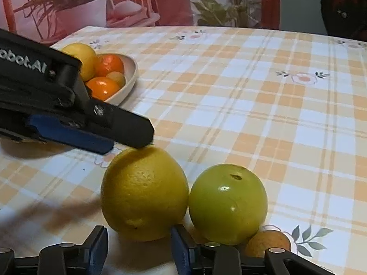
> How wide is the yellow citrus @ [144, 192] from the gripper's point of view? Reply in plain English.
Measured across, the yellow citrus @ [144, 192] comes to 0.048 meters.
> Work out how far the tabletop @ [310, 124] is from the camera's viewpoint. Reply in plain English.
Looking through the camera, the tabletop @ [310, 124] is about 0.237 meters away.
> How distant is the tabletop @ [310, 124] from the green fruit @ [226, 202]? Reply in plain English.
Measured in 3D, the distance from the green fruit @ [226, 202] to the tabletop @ [310, 124] is 0.151 meters.
